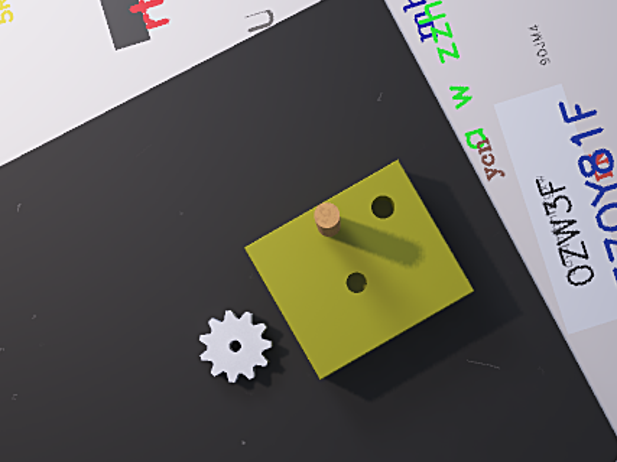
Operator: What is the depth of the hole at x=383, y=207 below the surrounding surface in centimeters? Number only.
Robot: 1.6
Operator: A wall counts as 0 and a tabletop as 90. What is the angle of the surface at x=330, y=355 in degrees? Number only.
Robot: 90
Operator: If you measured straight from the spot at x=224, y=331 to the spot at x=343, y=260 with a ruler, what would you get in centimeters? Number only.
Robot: 7.8
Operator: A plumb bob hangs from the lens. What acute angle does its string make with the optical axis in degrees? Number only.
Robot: 7
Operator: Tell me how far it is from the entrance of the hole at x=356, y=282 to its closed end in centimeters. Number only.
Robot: 1.0
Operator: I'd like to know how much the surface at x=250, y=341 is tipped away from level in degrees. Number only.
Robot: 0
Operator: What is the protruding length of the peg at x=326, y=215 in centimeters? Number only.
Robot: 4.4
